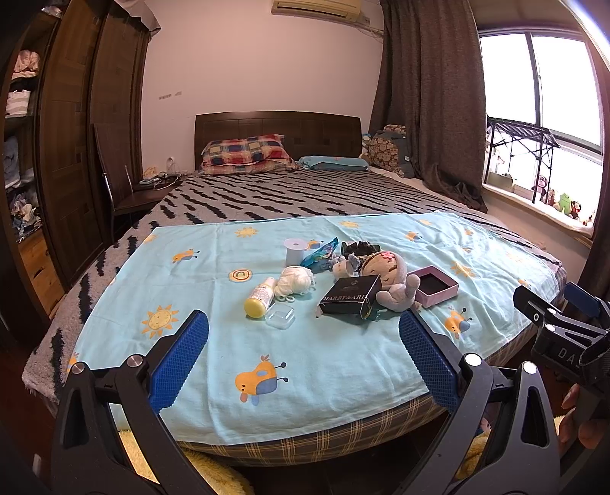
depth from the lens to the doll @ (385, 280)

approx. 34.7 cm

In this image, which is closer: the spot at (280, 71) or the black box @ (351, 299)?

the black box @ (351, 299)

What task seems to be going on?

Picking up or sorting items on a bed

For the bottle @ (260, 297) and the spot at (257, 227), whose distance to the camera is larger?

the spot at (257, 227)

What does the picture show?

Two black gripper arms with blue pads reach toward a bed where a box, a doll and other small items lie on a light blue cloth.

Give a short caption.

Robot grippers facing a pile of small items on a bed.

